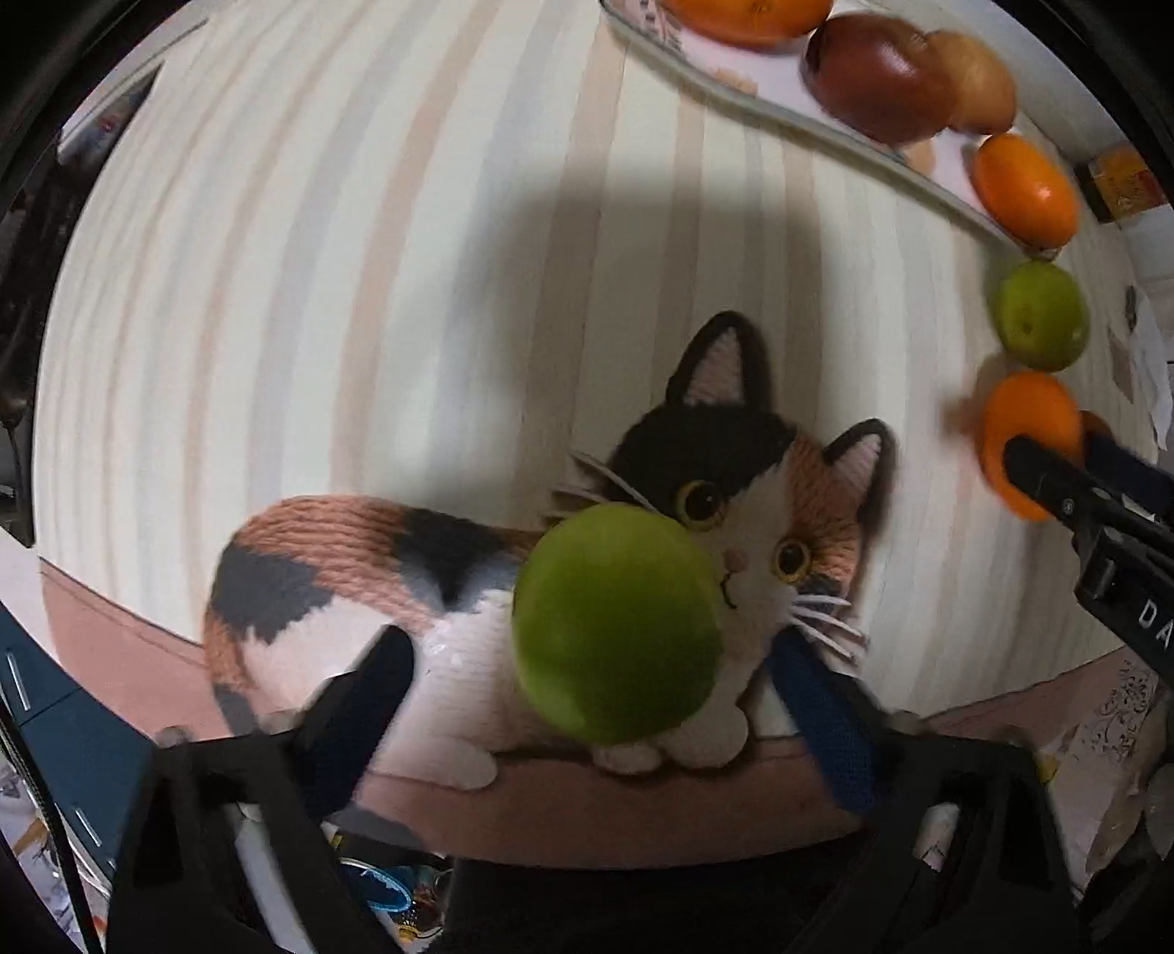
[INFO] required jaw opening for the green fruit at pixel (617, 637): 49 millimetres
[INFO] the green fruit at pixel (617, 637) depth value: 95 millimetres
